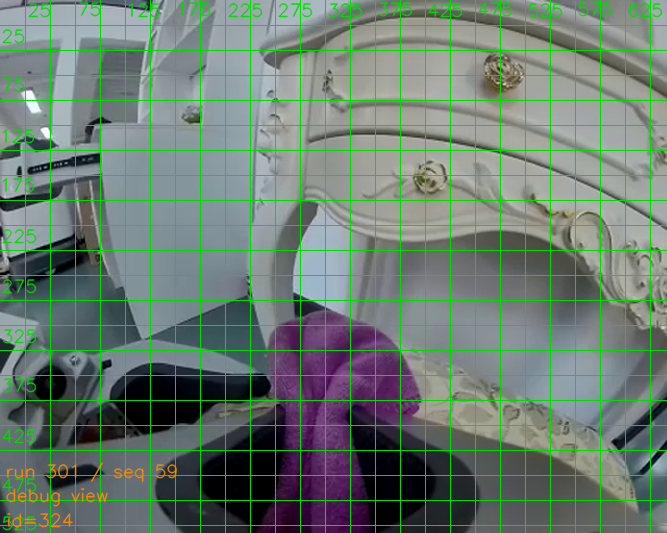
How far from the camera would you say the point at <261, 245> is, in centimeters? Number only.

32.6

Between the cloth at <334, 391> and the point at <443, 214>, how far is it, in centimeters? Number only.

17.0

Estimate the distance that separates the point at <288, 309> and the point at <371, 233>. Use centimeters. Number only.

22.6

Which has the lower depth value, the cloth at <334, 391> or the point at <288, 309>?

cloth at <334, 391>

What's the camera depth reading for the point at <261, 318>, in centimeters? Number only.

37.1

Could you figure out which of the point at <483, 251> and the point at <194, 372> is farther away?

point at <483, 251>

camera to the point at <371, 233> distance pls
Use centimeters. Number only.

22.3

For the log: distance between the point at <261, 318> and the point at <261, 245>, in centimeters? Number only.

13.4

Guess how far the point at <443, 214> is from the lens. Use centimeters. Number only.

18.7

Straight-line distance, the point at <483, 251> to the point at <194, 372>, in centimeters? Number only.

65.6

